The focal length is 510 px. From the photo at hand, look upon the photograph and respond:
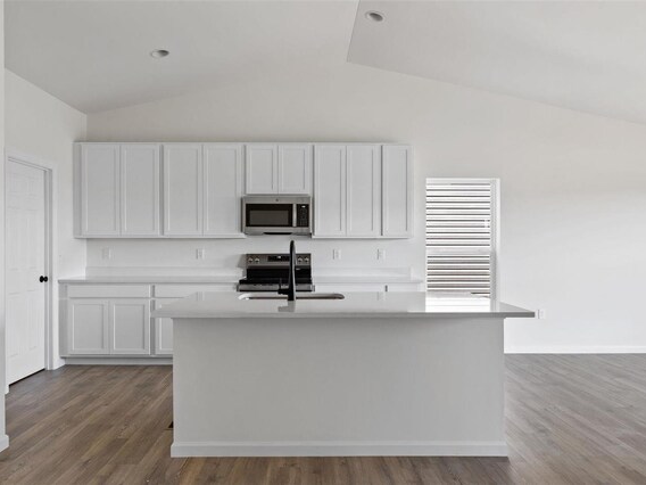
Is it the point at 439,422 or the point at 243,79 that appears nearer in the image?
the point at 439,422

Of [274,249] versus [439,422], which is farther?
[274,249]

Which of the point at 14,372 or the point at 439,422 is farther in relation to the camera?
the point at 14,372

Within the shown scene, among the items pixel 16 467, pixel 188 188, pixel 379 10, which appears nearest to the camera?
pixel 16 467

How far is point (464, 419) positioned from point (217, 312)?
149cm

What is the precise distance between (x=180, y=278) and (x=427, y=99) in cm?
321

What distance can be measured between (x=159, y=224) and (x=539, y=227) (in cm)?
401

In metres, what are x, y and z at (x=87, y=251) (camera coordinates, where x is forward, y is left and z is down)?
(5.41, 2.53, 0.09)

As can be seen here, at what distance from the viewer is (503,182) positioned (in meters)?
5.55

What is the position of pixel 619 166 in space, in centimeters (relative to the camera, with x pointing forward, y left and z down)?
(558, -317, -81)

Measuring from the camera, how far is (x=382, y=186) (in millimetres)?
5197

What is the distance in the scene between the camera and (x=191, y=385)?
2824mm

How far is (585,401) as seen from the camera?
3844mm

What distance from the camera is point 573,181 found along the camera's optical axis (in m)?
5.58

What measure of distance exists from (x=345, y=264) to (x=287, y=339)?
106 inches

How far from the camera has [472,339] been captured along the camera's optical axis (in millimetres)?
2891

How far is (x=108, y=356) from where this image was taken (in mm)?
4886

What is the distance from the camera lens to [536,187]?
18.3 feet

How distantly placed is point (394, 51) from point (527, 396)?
131 inches

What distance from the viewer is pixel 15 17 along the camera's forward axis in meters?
3.38

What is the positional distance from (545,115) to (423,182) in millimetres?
1491

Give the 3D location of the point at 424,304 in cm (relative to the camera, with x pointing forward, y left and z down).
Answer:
(286, -57, 34)

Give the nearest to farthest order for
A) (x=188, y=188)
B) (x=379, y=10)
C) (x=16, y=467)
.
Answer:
1. (x=16, y=467)
2. (x=379, y=10)
3. (x=188, y=188)
